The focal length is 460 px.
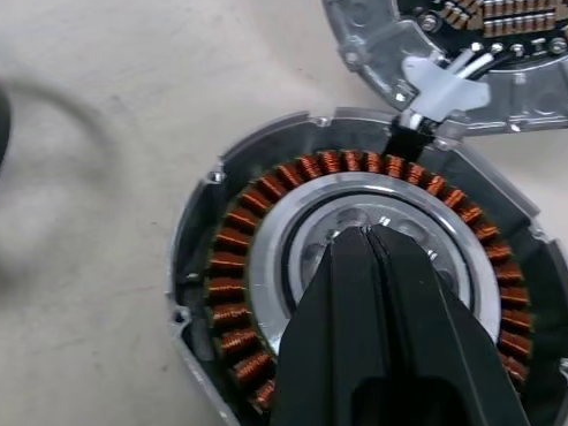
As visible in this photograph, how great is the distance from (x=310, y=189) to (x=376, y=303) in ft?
0.162

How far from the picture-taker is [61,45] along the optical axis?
156mm

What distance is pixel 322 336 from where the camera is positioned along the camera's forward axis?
65mm

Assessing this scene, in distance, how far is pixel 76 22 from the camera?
16.3 cm

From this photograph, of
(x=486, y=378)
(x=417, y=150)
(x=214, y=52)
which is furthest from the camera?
(x=214, y=52)

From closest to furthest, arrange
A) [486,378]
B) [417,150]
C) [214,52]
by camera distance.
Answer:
[486,378], [417,150], [214,52]

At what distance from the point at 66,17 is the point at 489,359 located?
17.2 cm

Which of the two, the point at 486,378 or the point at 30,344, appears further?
the point at 30,344

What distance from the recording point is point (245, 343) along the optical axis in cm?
9.3

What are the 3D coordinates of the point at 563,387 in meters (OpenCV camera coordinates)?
(0.058, 0.036, 0.092)

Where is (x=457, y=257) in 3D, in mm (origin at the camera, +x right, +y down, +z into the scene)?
(42, 11, 107)

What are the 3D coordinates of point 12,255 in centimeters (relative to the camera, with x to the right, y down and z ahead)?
(-6.8, 1.0, 11.9)

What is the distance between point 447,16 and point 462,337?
8.0 centimetres

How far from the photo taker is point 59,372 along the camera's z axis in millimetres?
107

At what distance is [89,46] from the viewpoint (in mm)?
157

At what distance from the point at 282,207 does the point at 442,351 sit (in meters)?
0.057

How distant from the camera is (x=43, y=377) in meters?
0.106

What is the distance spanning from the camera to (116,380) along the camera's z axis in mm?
107

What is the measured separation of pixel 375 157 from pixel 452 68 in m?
0.030

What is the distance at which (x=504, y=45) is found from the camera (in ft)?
0.357

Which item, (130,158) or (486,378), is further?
(130,158)

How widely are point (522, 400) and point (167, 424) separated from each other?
78mm
